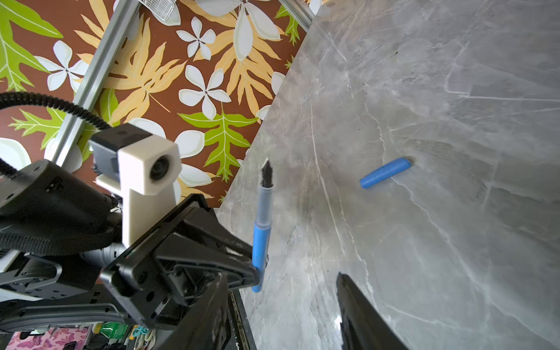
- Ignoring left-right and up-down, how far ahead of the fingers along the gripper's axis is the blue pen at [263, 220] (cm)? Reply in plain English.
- Ignoring sideways offset, the blue pen at [263, 220] is ahead of the fingertips along the gripper's axis by 4.3 centimeters.
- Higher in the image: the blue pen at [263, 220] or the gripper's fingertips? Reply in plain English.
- The blue pen at [263, 220] is higher in the image.
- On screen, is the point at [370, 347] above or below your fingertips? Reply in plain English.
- The point at [370, 347] appears below the fingertips in the picture.
